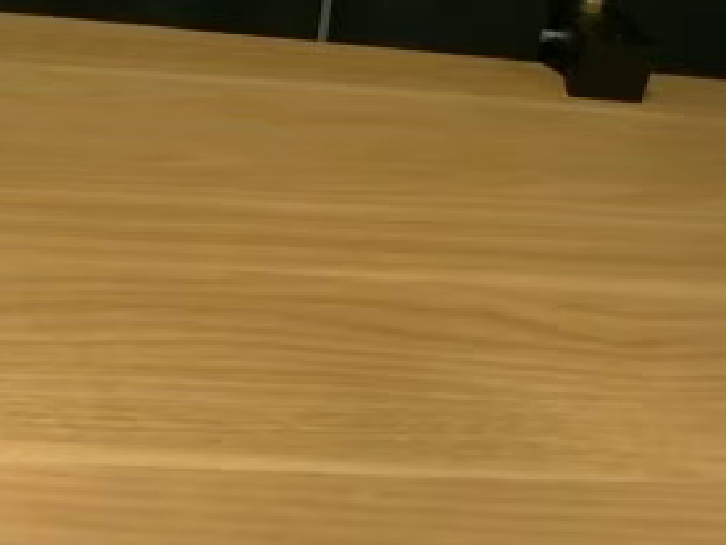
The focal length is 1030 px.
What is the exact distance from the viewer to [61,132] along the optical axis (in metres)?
0.470

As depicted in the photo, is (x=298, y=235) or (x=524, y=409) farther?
(x=298, y=235)

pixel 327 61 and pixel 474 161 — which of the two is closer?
pixel 474 161

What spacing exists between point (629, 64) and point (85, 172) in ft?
1.071

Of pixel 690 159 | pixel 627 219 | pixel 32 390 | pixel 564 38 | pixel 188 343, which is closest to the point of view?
pixel 32 390

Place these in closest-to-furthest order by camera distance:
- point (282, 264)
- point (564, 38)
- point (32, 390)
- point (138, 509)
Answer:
1. point (138, 509)
2. point (32, 390)
3. point (282, 264)
4. point (564, 38)

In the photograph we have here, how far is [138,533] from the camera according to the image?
28.6cm

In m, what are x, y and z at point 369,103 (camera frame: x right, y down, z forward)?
(0.002, -0.090, 0.554)

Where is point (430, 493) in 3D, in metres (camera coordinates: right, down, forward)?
(0.020, 0.068, 0.322)

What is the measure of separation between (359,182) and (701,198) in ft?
0.571

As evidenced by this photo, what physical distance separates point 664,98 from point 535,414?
1.076ft

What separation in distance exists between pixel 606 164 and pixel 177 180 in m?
0.225

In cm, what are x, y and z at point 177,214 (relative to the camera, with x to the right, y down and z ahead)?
(-7.9, -2.4, 42.8)

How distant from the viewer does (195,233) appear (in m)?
0.419

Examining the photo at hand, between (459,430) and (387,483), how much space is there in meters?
0.038

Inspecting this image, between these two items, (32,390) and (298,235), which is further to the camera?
(298,235)

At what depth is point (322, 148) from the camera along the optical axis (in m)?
0.503

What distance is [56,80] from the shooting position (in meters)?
0.515

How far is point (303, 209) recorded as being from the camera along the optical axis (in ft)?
1.480

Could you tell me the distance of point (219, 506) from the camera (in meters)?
0.300

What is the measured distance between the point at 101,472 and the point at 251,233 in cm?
15.0

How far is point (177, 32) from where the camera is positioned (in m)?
0.592

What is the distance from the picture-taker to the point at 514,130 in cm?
55.9
